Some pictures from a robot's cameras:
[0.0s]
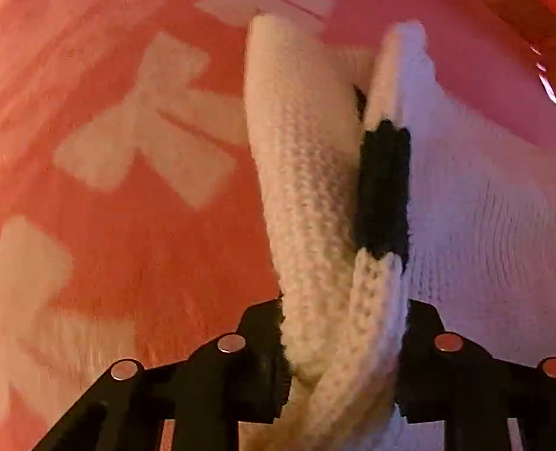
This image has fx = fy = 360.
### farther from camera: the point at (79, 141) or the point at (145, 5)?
That's the point at (145, 5).

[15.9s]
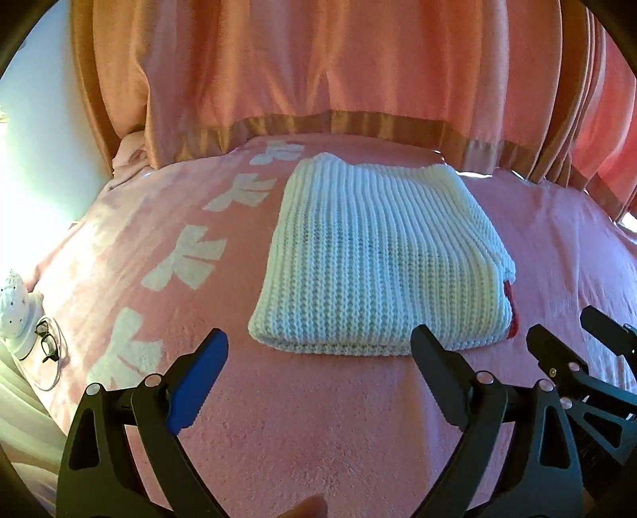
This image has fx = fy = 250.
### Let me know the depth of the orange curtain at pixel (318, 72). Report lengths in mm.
About 355 mm.

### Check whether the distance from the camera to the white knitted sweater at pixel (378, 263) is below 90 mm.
No.

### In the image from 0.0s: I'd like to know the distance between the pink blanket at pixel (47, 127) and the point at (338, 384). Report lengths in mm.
Just about 194 mm.

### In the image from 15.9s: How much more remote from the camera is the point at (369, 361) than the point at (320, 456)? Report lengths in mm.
Roughly 49 mm farther from the camera.

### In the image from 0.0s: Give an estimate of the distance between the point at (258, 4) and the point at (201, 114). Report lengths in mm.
About 116 mm apart.

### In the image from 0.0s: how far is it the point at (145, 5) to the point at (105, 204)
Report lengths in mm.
Somewhere around 149 mm.

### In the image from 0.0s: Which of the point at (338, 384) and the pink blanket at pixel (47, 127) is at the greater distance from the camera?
That would be the pink blanket at pixel (47, 127).

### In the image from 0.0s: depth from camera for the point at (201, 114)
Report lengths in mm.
206 mm from the camera.

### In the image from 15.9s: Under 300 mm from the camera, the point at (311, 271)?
Yes.

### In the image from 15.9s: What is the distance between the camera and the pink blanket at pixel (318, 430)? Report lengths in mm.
Approximately 150 mm.

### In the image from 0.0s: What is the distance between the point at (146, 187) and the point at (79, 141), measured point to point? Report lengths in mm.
The distance is about 49 mm.

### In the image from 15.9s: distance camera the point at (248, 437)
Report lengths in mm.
Somewhere near 145 mm.

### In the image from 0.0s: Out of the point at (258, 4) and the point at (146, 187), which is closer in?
The point at (146, 187) is closer to the camera.

